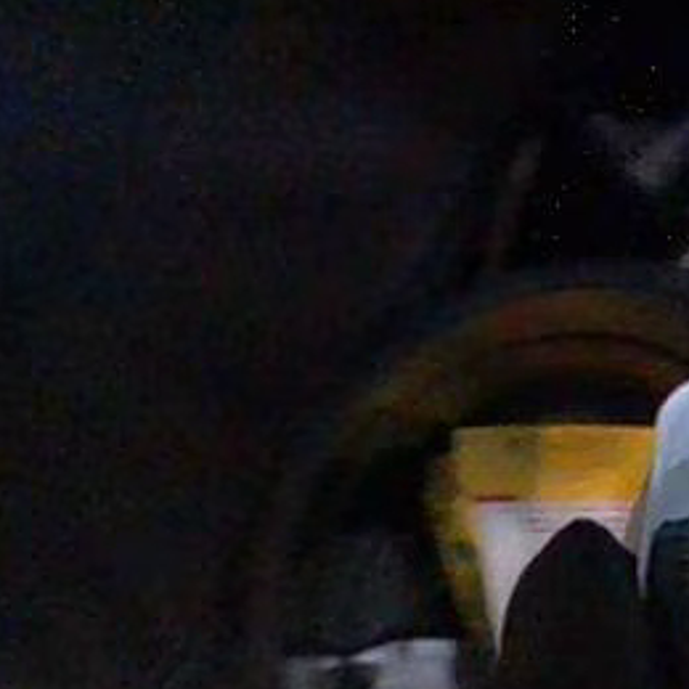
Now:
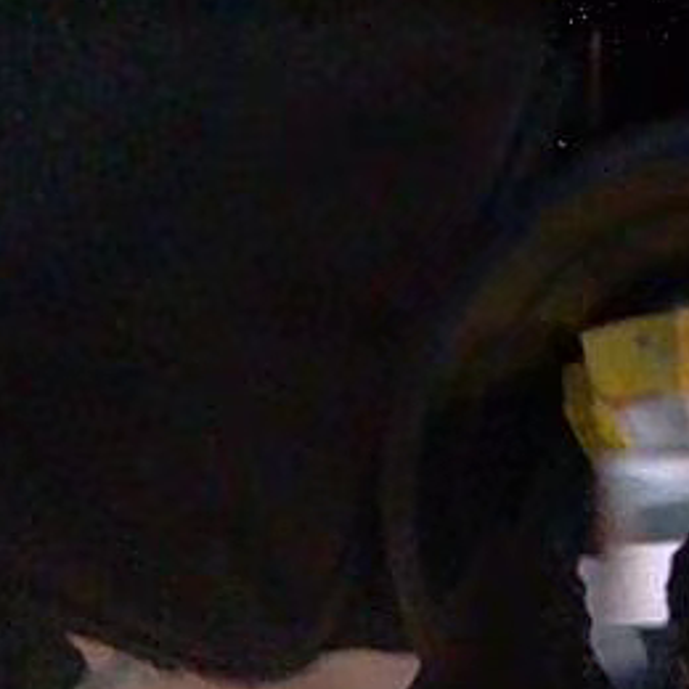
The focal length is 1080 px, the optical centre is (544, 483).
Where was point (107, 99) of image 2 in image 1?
[40, 134]
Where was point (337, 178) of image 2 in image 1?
[257, 253]
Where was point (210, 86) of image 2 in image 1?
[147, 142]
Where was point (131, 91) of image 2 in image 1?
[65, 131]
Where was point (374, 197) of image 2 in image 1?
[290, 276]
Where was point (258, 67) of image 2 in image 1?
[197, 134]
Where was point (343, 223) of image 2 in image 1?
[256, 296]
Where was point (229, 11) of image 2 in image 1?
[177, 76]
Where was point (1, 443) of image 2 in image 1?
out of view
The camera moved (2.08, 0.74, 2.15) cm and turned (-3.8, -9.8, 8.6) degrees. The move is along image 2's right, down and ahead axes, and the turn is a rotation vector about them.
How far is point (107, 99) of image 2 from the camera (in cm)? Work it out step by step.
Match in image 1: (40, 134)
Lens distortion: small
With the camera's turn undone = (40, 134) rotated by (3.8, 9.8, -8.6) degrees = (193, 142)
Disparity in x = 193 - 107 = 86 px
Pixels from centre = 193 - 544 = -351 px
Depth = (focal length · move right - pixels from centre · move ahead) / disparity = (1080 · 2.08 - (-351) · 2.15) / 86 = (2246.4 - (-754.65)) / 86 = 3001.05 / 86 = 34.9 cm
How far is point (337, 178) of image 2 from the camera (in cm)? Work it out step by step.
Match in image 1: (257, 253)
Lens distortion: small
With the camera's turn undone = (257, 253) rotated by (3.8, 9.8, -8.6) degrees = (409, 217)
Disparity in x = 409 - 337 = 72 px
Pixels from centre = 409 - 544 = -135 px
Depth = (focal length · move right - pixels from centre · move ahead) / disparity = (1080 · 2.08 - (-135) · 2.15) / 72 = (2246.4 - (-290.25)) / 72 = 2536.65 / 72 = 35.2 cm
